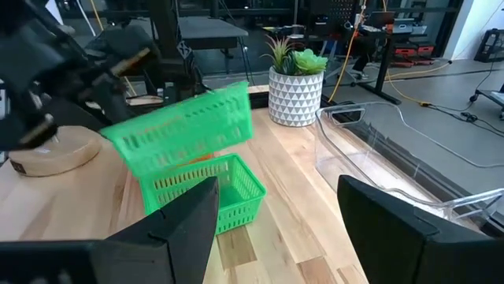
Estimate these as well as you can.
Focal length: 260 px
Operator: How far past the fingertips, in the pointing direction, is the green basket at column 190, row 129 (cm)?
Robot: 13.0cm
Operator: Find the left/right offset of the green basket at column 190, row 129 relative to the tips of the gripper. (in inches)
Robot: Left by 2.9in
